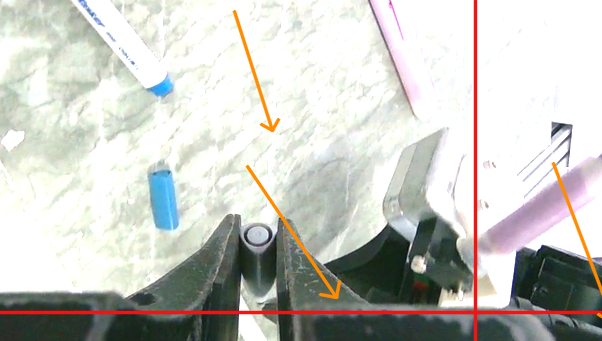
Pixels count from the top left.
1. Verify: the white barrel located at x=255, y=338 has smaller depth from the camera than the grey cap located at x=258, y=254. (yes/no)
no
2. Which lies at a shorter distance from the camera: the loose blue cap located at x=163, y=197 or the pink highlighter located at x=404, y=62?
loose blue cap
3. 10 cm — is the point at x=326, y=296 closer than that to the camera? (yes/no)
yes
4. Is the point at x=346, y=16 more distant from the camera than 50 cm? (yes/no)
no
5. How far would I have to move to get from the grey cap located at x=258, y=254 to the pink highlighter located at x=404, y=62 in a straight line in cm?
23.4
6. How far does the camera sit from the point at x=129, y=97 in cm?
19.3
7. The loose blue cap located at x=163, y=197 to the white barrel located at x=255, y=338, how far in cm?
12.8
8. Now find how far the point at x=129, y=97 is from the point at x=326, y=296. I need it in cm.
15.7
